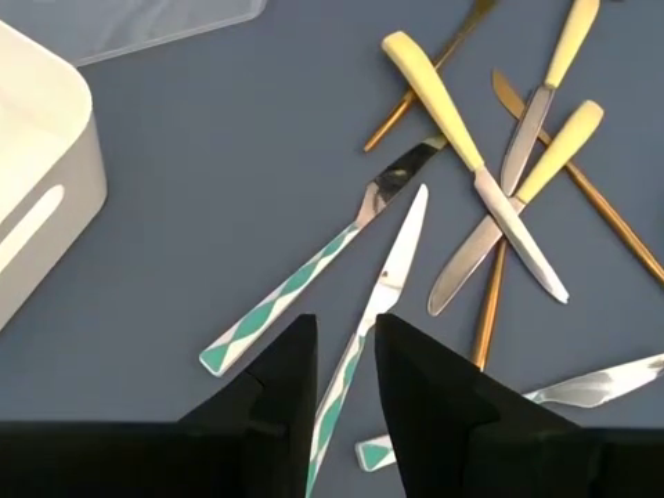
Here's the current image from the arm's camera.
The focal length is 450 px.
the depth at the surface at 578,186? 339 mm
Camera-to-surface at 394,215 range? 291 mm
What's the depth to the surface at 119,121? 258 mm
